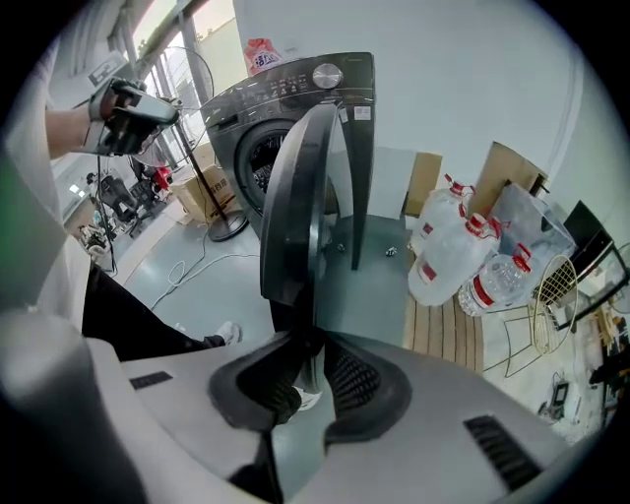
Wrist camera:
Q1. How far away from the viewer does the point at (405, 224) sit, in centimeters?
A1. About 97.2 centimeters.

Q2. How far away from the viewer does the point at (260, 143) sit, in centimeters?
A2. About 40.8 centimeters.

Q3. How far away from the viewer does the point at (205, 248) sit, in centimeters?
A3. About 109.7 centimeters.

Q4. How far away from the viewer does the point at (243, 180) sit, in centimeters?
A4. About 55.3 centimeters.

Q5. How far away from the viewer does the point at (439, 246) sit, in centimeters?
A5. About 49.8 centimeters.

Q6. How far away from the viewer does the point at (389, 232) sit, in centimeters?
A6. About 94.0 centimeters.

